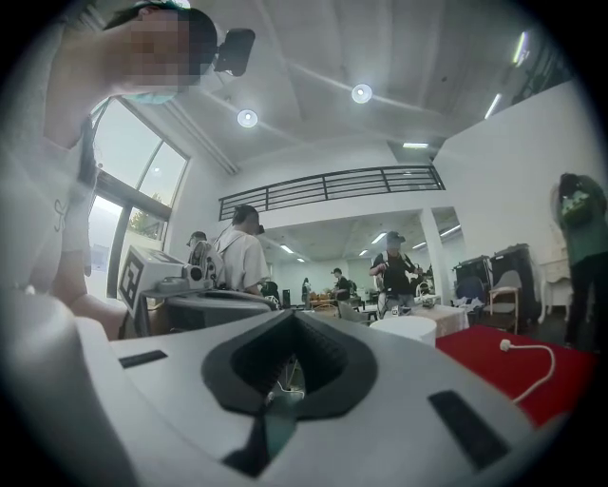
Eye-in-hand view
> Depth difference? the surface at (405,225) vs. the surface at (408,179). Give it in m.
About 0.78 metres.
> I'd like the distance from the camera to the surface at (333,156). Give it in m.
About 3.30 metres.
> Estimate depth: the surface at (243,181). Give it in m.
About 3.67 metres.
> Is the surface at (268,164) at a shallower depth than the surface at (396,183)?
No.
